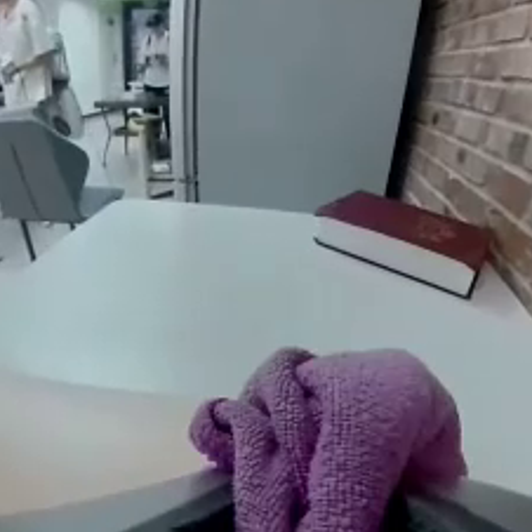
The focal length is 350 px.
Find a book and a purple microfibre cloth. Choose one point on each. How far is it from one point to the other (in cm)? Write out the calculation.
Book: pixel (441, 250), depth ≈ 41.4 cm
Purple microfibre cloth: pixel (321, 439), depth ≈ 8.1 cm
Difference across the image ≈ 16.7 cm
Depth difference = 41.4 - 8.1 = 33.3 cm
Straight-line distance = sqrt(difference across the image^2 + depth difference^2) = sqrt(16.7^2 + 33.3^2) = 37.3 cm
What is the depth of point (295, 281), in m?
0.399
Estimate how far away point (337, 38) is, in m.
0.718
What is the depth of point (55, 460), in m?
0.185
